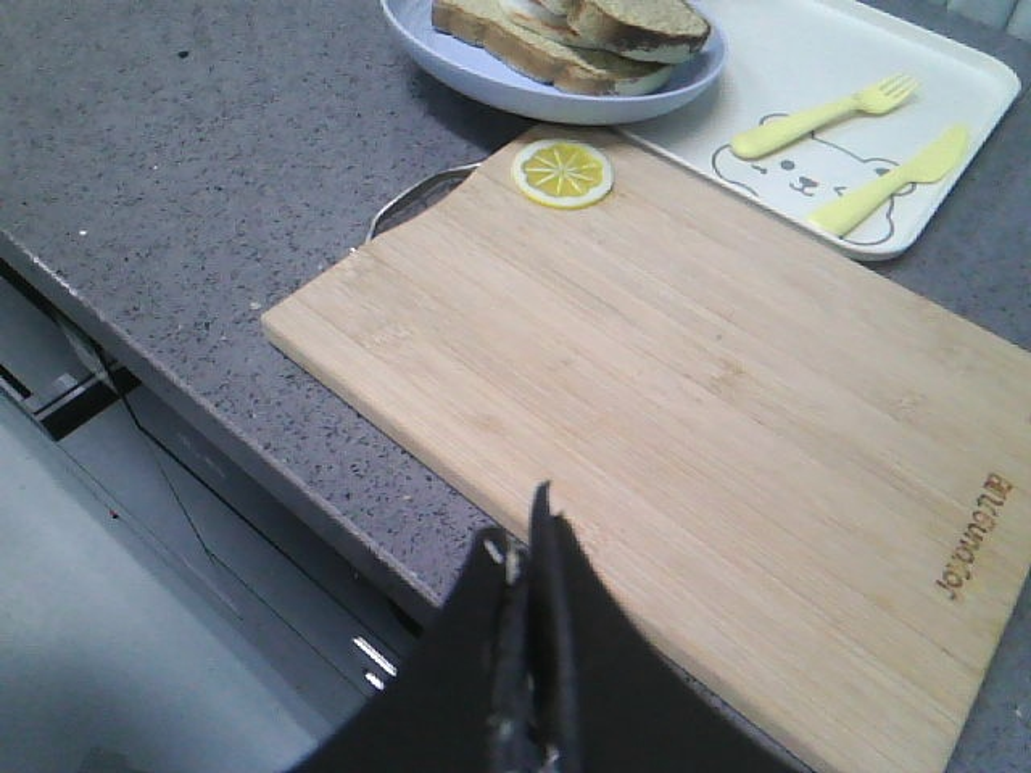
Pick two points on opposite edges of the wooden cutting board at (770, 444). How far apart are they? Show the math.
Physical size ≈ 32.0 cm
Opposite edges: (449, 196), (1002, 624)
Apparent size = √((1002 − 449)² + (624 − 196)²) = 699 px
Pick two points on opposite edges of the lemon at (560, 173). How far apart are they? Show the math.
Physical size ≈ 5.7 cm
Opposite edges: (513, 173), (612, 173)
Apparent size = 612 − 513 = 99 px
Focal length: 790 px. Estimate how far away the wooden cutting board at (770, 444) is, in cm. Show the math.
Distance = focal length × physical size ÷ apparent size = 790 × 32.0 ÷ 699 = 36.2 cm
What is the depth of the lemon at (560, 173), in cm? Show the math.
Distance = focal length × physical size ÷ apparent size = 790 × 5.7 ÷ 99 = 45.5 cm
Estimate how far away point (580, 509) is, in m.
0.324
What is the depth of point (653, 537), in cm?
31.9
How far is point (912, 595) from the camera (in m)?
0.311
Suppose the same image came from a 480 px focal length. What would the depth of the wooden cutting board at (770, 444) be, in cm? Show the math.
Distance = focal length × physical size ÷ apparent size = 480 × 32.0 ÷ 699 = 22.0 cm
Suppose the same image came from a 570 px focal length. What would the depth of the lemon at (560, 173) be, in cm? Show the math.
Distance = focal length × physical size ÷ apparent size = 570 × 5.7 ÷ 99 = 32.8 cm
